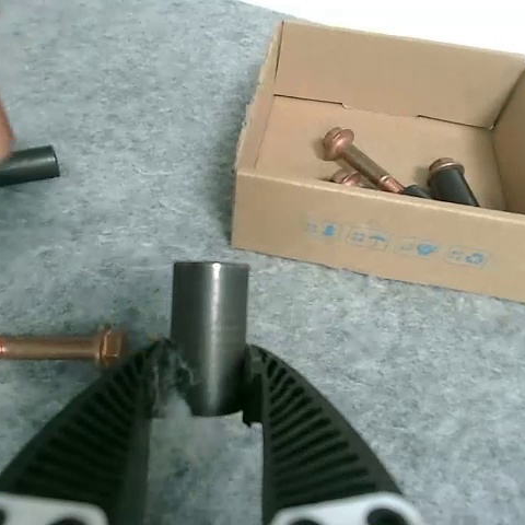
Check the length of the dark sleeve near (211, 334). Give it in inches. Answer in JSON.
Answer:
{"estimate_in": 1.5}
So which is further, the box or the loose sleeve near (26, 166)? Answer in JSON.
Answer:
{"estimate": "loose sleeve"}
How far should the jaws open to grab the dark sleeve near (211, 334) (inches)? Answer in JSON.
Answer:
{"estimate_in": 0.8}
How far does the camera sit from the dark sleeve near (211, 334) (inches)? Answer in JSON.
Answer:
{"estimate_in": 4.8}
